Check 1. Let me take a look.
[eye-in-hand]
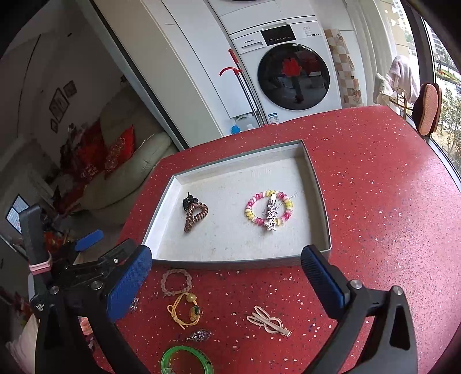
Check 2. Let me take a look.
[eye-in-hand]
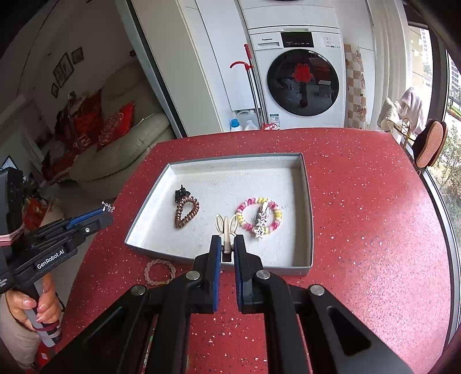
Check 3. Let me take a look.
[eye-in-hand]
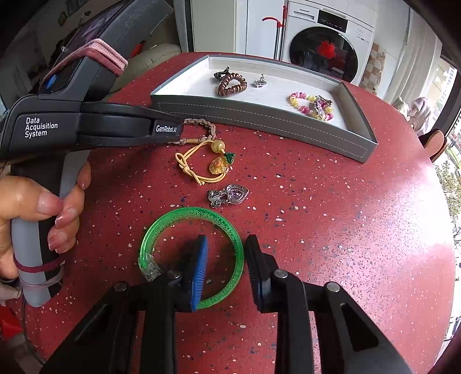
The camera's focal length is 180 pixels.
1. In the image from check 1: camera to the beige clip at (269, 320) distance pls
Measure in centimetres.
16.1cm
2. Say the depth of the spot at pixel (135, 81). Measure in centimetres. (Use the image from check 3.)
32.4cm
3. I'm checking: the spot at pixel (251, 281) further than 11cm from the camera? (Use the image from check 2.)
no
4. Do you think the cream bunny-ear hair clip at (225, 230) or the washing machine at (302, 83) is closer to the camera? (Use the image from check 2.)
the cream bunny-ear hair clip
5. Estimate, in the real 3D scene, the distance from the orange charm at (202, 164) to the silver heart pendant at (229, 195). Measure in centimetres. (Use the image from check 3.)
4.8cm
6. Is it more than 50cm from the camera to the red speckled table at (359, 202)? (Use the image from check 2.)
no
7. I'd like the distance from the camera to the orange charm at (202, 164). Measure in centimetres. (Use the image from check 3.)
17.2cm
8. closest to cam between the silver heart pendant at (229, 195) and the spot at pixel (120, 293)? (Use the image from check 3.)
the spot at pixel (120, 293)
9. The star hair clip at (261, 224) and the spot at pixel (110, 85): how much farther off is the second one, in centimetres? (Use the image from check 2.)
96.6cm
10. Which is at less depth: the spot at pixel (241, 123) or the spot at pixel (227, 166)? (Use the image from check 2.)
the spot at pixel (227, 166)
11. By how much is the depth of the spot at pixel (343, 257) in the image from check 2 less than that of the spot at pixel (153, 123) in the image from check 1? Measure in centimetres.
108.3cm
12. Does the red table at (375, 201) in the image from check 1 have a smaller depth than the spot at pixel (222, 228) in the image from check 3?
no
